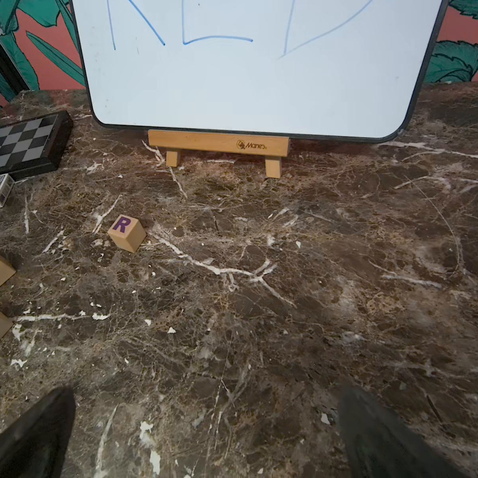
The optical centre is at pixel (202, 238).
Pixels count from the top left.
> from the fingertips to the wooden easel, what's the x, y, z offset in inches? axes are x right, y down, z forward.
[3.3, -6.4, 9.1]
